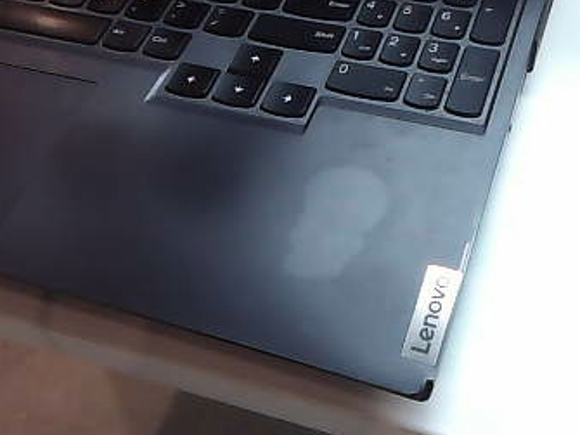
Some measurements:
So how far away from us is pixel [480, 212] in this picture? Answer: About 255 mm.
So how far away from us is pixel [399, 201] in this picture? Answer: About 263 mm.
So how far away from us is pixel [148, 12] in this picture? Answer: About 339 mm.
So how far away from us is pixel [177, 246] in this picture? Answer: About 268 mm.
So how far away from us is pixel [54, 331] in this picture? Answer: About 283 mm.
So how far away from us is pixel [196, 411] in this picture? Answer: About 1064 mm.
